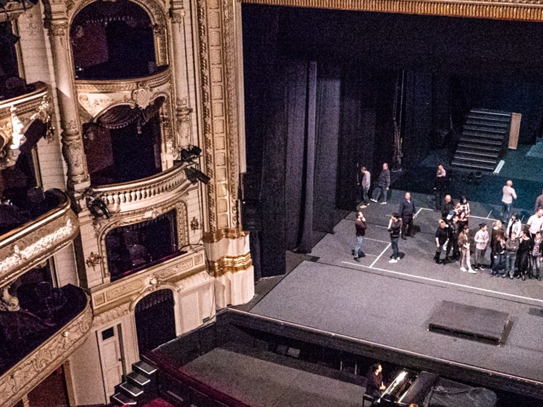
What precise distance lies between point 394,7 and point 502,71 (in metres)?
2.48

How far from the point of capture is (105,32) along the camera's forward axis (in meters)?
15.4

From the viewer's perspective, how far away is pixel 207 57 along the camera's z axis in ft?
50.5

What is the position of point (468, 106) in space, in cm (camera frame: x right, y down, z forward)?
(770, -378, 2714)

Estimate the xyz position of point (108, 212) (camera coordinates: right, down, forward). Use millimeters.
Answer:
(-3190, 194, 14160)

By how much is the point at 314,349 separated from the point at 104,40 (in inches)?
321

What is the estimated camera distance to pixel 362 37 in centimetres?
1499

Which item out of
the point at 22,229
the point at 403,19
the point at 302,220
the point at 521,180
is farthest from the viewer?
the point at 521,180

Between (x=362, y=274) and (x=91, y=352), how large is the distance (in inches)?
271

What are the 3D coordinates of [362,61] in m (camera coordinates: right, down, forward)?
(1.99, -3.08, 15.34)

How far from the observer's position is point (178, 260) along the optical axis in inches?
630

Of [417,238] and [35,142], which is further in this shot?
[417,238]

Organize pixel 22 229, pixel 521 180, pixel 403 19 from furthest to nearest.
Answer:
pixel 521 180
pixel 403 19
pixel 22 229

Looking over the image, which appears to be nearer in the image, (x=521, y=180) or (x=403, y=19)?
(x=403, y=19)

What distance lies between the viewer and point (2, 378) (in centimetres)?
1186

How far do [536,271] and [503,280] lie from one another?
2.85ft

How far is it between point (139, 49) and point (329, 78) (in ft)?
16.6

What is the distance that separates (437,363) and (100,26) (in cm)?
993

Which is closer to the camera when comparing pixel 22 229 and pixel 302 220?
pixel 22 229

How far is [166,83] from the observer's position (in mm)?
14795

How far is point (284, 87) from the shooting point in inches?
649

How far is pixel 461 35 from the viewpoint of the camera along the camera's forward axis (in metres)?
13.9

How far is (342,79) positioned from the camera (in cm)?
1905
